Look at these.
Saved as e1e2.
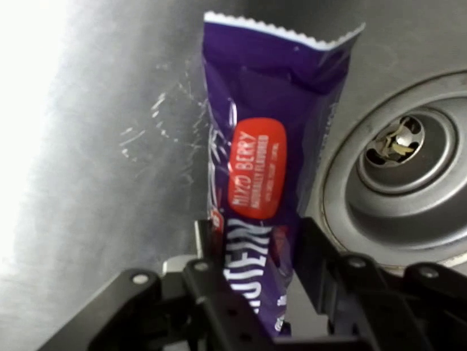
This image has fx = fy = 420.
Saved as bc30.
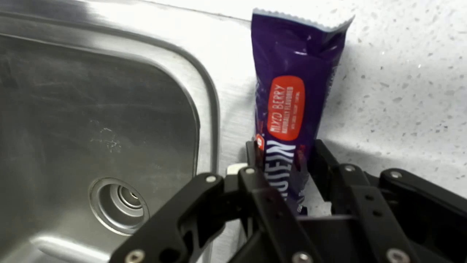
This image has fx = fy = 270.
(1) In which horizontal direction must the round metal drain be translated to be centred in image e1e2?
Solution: left
